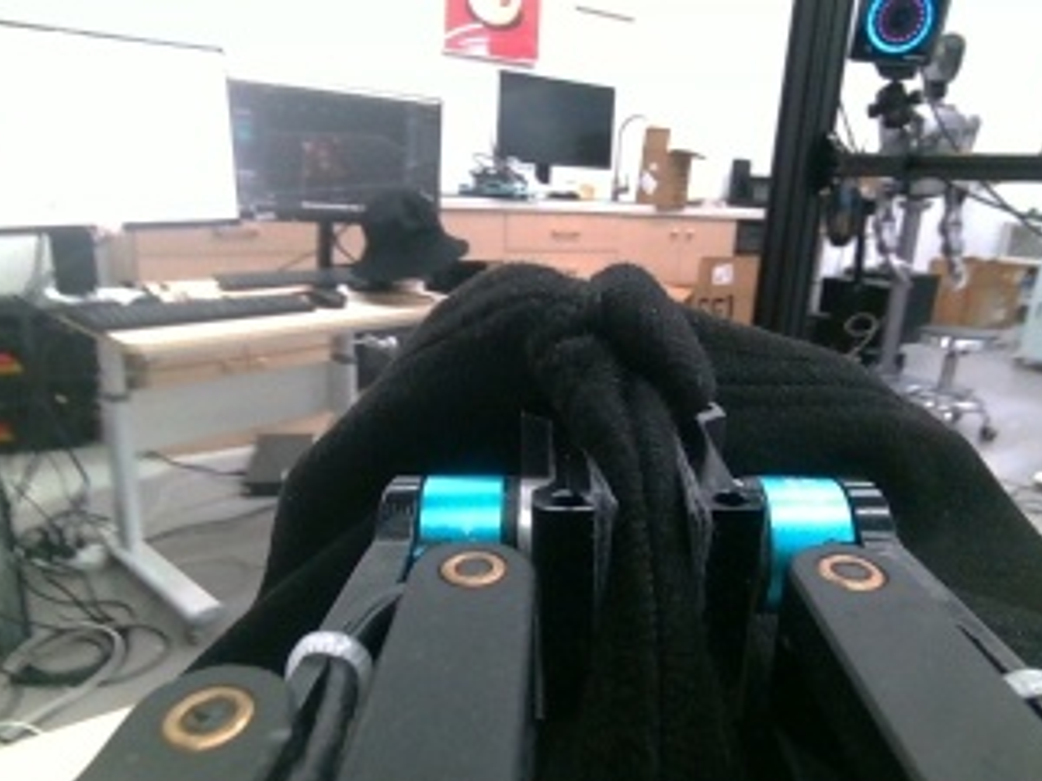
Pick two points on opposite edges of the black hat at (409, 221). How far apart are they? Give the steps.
Actual size ~ 19.2 cm
Edge pixels: (409, 189), (409, 275)
Size in pixels = 275 - 189 = 86 px
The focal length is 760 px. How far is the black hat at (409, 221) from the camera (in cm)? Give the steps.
Depth = focal length * actual size / size in pixels = 760 * 19.2 / 86 = 169.7 cm
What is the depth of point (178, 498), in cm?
215.6
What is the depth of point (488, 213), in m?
2.85
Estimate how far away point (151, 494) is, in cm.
216.4
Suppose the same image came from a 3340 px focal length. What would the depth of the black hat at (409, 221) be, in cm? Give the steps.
Depth = focal length * actual size / size in pixels = 3340 * 19.2 / 86 = 745.7 cm
